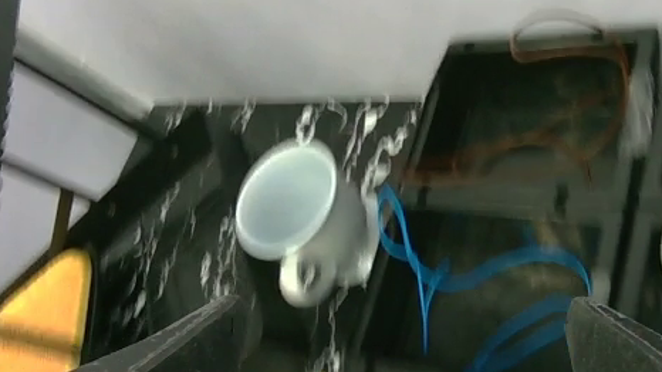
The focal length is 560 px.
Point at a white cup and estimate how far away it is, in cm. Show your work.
Position in the image: (303, 217)
Edge pixels: (264, 259), (352, 185)
Size in pixels = √((352 − 264)² + (259 − 185)²) = 115 px
True size ≈ 8.0 cm
Depth = focal length × true size / size in pixels = 560 × 8.0 / 115 = 39.0 cm
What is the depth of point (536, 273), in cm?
38.1
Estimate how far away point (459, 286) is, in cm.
40.5
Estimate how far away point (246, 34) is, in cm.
48.2
